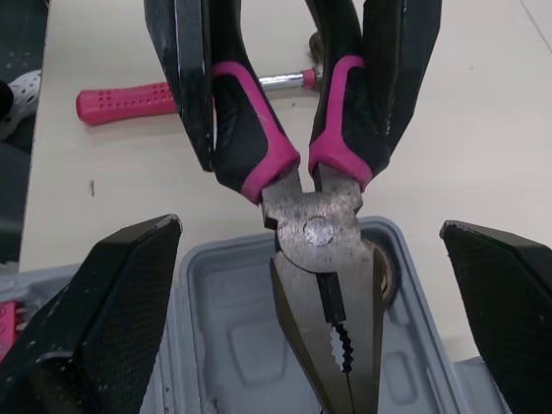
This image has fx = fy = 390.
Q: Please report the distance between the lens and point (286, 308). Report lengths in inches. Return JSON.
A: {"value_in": 3.7}
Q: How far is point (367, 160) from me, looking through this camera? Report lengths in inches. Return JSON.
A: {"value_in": 3.9}
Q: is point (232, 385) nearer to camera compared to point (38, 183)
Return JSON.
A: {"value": true}
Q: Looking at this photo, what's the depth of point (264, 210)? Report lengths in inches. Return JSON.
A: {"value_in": 3.8}
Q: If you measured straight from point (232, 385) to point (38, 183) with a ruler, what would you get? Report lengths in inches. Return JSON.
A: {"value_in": 6.3}
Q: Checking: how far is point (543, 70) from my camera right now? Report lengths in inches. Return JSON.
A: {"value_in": 11.3}
